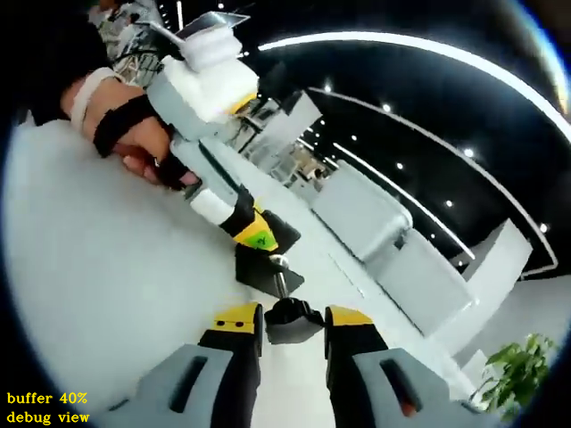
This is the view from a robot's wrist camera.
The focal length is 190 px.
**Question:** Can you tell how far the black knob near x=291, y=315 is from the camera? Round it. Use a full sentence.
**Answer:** From where the picture was taken, the black knob near x=291, y=315 is about 9 cm away.

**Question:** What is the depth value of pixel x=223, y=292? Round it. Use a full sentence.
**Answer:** Along the camera's viewing axis, pixel x=223, y=292 is 12 cm out.

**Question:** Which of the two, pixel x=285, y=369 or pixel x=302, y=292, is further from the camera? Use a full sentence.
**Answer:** For pixel x=285, y=369 versus pixel x=302, y=292, the deeper object is pixel x=302, y=292.

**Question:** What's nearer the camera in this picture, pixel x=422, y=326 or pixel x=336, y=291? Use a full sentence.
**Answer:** Between pixel x=422, y=326 and pixel x=336, y=291, the lens is nearest to pixel x=336, y=291.

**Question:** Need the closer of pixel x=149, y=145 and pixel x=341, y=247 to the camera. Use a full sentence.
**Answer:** Of pixel x=149, y=145 and pixel x=341, y=247, the shallower in depth is pixel x=149, y=145.

